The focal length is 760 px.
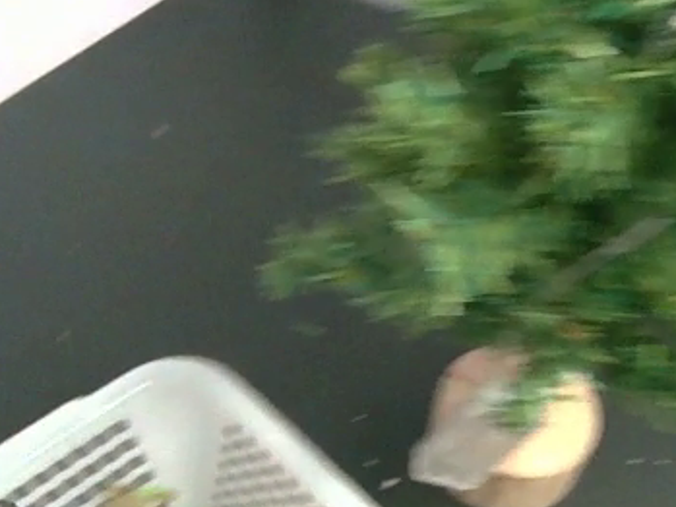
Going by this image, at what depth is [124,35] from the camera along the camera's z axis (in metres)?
0.775

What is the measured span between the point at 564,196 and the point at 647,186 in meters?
0.027

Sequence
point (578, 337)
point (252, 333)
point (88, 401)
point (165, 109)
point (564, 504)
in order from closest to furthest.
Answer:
point (578, 337) < point (88, 401) < point (564, 504) < point (252, 333) < point (165, 109)

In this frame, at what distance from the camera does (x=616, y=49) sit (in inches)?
8.63

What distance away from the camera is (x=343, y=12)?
82.4 centimetres

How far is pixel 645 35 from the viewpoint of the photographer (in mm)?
221

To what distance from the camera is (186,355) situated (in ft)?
1.700

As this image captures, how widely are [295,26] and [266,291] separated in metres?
0.357

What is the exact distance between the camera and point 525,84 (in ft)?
0.750

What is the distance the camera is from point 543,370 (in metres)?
0.262

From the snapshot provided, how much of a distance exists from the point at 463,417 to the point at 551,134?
0.182 meters

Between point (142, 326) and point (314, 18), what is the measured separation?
16.67 inches

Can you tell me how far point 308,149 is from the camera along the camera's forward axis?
2.189 feet

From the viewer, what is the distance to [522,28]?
0.220 meters

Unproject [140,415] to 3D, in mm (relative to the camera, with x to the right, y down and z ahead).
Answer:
(-99, 82, 388)

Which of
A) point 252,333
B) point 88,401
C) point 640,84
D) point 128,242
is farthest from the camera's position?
point 128,242

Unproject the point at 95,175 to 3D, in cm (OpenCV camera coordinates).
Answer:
(-19.5, -6.3, 63.5)

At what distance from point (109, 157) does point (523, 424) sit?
48.2 centimetres

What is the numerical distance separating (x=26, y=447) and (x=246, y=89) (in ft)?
1.454

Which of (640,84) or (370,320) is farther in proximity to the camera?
(370,320)

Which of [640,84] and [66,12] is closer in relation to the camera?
[640,84]

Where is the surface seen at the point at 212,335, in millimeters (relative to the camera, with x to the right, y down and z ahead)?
(-85, 57, 529)

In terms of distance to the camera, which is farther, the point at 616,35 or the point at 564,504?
the point at 564,504
